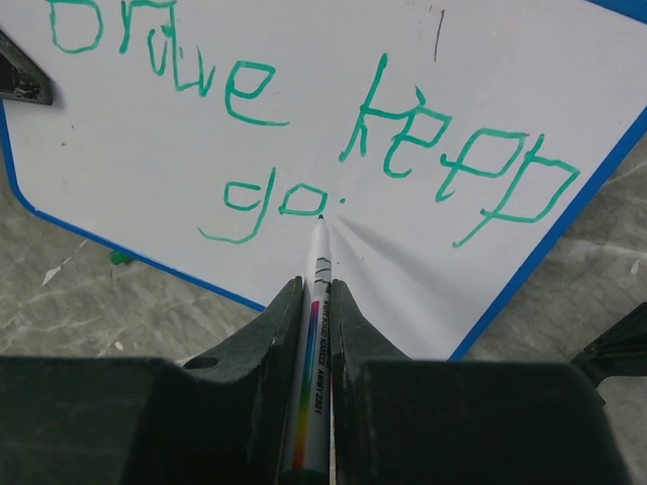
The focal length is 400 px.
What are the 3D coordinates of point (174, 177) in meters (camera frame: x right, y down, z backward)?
(-0.085, -0.034, -0.216)

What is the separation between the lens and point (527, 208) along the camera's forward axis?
7.03 inches

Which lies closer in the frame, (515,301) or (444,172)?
(444,172)

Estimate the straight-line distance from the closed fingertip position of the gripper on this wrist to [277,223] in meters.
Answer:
0.076

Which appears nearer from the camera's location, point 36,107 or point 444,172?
point 444,172

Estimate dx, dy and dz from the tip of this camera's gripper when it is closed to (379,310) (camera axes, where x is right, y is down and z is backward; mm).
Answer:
(33, 22, -81)

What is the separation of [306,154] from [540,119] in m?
0.101

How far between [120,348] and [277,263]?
0.567 ft

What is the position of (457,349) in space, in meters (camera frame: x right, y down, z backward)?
(0.074, 0.063, -0.231)

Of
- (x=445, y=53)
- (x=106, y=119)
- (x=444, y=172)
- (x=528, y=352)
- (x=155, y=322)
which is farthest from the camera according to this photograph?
(x=155, y=322)

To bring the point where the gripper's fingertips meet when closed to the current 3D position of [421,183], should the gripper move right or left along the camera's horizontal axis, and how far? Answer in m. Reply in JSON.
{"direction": "right", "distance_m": 0.047}

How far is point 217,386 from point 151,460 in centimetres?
1.2

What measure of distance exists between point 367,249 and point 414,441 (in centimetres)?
18.0

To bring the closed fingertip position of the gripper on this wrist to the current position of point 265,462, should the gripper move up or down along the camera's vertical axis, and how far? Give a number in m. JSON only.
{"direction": "down", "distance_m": 0.022}

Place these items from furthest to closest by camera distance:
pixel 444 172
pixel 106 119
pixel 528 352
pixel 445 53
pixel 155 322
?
pixel 155 322, pixel 528 352, pixel 106 119, pixel 444 172, pixel 445 53

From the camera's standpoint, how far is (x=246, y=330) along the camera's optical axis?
0.317 ft

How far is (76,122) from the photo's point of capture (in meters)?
0.212

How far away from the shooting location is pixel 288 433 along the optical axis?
0.278 ft

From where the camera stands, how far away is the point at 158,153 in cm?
21.0

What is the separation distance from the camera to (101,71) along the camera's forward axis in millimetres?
193

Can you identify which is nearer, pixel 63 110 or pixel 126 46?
pixel 126 46

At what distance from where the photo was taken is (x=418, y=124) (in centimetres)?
17.1

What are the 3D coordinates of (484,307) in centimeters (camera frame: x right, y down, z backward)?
(8.2, 3.6, -21.1)

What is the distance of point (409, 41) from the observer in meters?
0.156

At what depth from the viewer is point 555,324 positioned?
0.234 m

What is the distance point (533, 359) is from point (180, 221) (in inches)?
8.85

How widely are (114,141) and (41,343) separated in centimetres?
22.3
